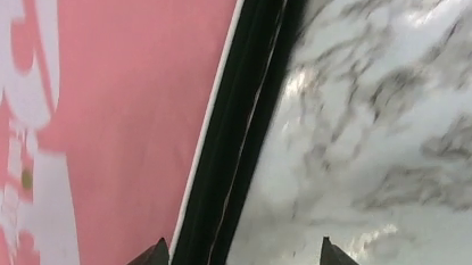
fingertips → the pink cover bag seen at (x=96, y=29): 13 centimetres
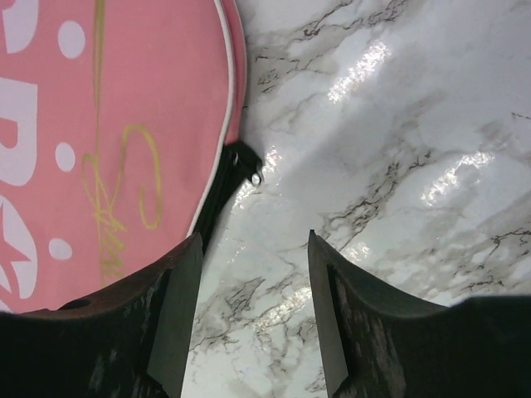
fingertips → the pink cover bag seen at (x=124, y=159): 14 centimetres
